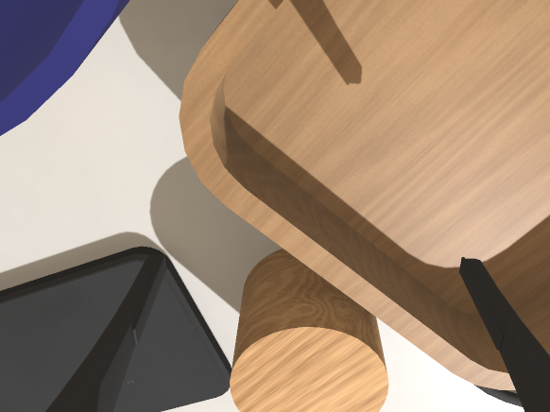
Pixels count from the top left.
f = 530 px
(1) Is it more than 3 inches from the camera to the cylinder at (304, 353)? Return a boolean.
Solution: true
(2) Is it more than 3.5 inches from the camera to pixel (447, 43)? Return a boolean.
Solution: true
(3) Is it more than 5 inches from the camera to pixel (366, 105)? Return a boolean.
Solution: true
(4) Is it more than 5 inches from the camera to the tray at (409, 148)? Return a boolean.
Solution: true
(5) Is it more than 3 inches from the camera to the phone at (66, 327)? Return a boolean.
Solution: true
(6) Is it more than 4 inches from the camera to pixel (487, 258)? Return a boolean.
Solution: true
